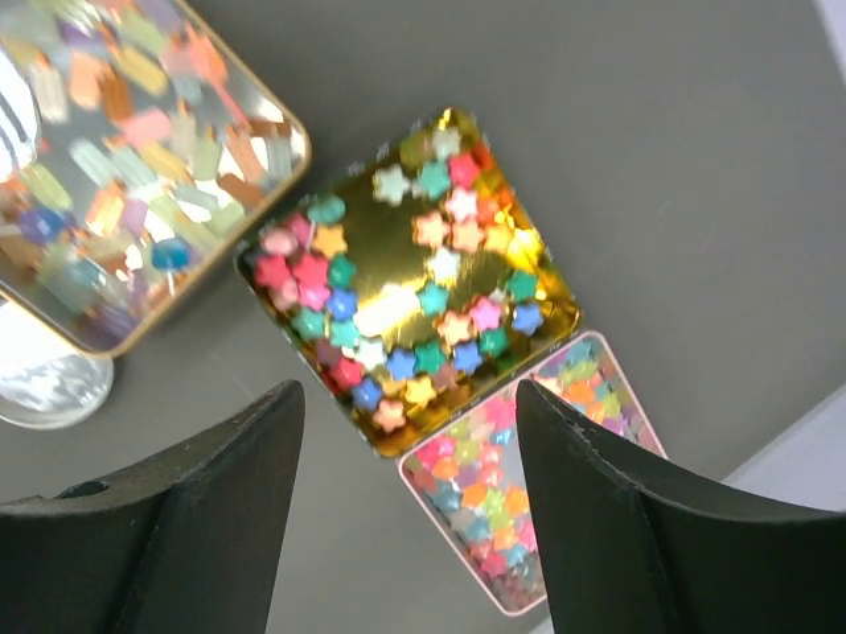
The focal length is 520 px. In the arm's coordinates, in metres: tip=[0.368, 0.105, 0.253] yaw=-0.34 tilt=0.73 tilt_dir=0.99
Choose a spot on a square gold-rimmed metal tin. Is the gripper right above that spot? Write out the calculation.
Square gold-rimmed metal tin: at (410, 280)
Going straight down, the gripper lands at: (345, 299)
Offset right in the picture ≈ 0.045 m
Offset up in the picture ≈ 0.013 m
Picture right, in the arm's axes = (cos(yaw), sin(yaw)) = (cos(-0.34), sin(-0.34)) = (0.943, -0.333)
Picture up, in the arm's axes = (-sin(yaw), cos(yaw)) = (0.333, 0.943)
Move = offset right * picture right + offset up * picture up = 0.045 * (0.943, -0.333) + 0.013 * (0.333, 0.943) = (0.047, -0.003) m
Goal = tip + move = (0.368, 0.105) + (0.047, -0.003) = (0.415, 0.102) m
Length of the move = sqrt(0.047^2 + (-0.003)^2) = 0.047 m
Lined up (within 0.02 m)? 0.047 >= 0.02, so no
